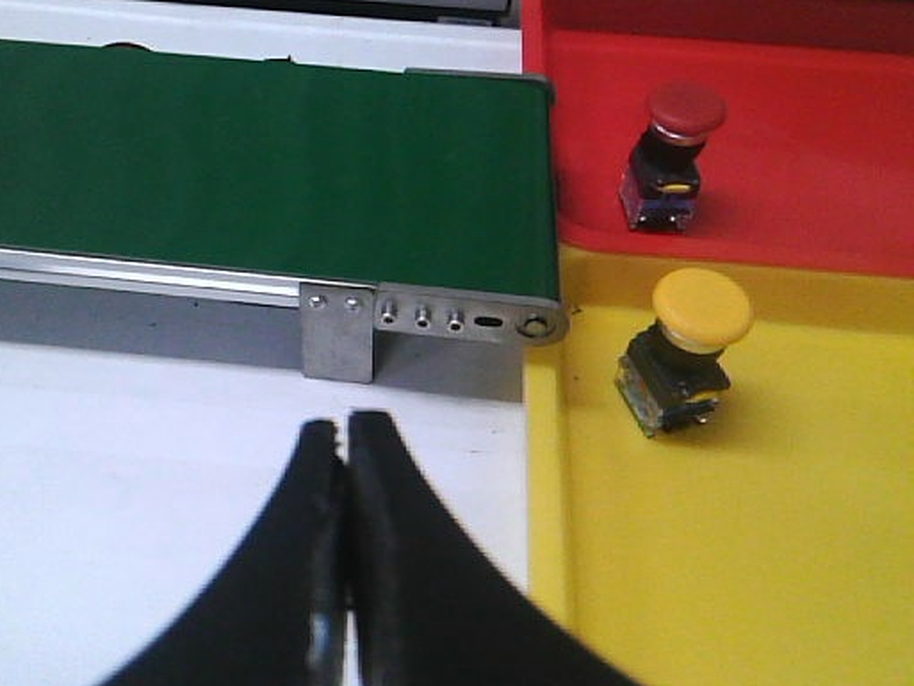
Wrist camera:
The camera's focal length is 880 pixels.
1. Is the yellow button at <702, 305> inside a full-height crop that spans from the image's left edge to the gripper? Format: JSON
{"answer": "no"}
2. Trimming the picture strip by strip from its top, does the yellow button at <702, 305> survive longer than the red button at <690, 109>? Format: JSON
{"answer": "yes"}
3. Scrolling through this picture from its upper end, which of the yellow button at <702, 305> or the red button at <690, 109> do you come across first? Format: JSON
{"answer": "the red button"}
